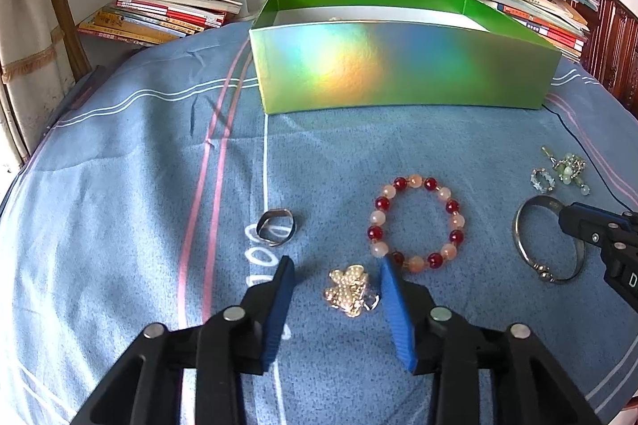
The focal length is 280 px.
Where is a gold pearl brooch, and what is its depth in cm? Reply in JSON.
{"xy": [350, 296], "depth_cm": 11.6}
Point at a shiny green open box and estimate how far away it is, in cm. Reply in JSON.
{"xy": [403, 62], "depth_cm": 18.1}
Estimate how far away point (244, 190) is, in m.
0.164
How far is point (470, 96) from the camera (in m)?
0.208
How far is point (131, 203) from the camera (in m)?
0.157
